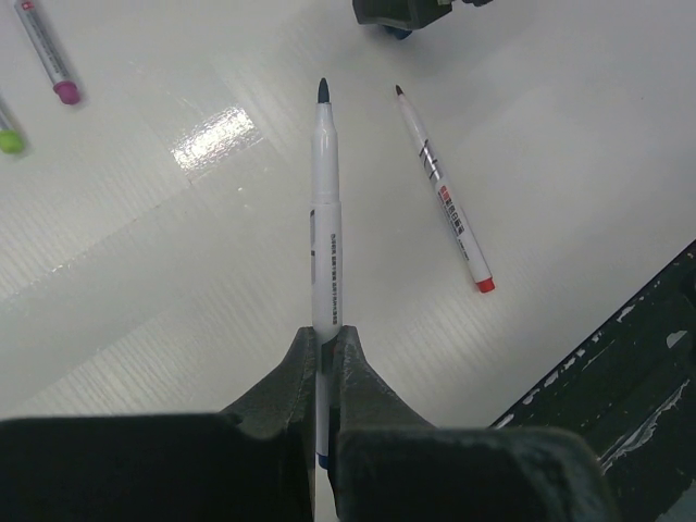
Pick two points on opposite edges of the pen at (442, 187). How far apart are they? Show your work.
Real size ≈ 13.5 cm
Edges: (397, 85), (489, 291)
Size in the image = √((489 − 397)² + (291 − 85)²) = 226 px
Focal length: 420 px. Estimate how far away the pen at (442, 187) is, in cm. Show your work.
Depth = focal length × real size ÷ size in the image = 420 × 13.5 ÷ 226 = 25.1 cm
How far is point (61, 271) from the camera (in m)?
0.21
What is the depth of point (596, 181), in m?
0.28
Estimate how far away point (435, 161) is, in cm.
25.0
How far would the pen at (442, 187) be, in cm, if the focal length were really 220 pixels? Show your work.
Depth = focal length × real size ÷ size in the image = 220 × 13.5 ÷ 226 = 13.1 cm
